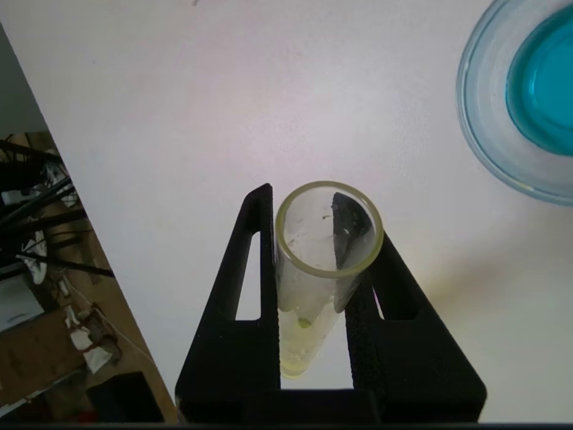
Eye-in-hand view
Could you estimate how far the point at x=18, y=308 is from the camera (metres)? Leave out the unit.
2.299
the point at x=528, y=337 vs the point at x=236, y=112, which is further away
point at x=236, y=112
Compute the depth of the point at x=525, y=355 in camera coordinates. (in metres) Leave out the unit.
0.209
How far off is the point at x=90, y=182 from whoever took this picture (metres)? Leave out the unit.
0.406
i need the depth for the point at x=287, y=47
(in metres) Leave out the unit.
0.242
What's the distance from my viewpoint to the point at x=127, y=90 (metres)? Leave out the unit.
0.337
If you measured straight from the point at x=18, y=308 to the point at x=528, y=337 with a ruler, what would you get (metres)? Leave out the unit.
2.774
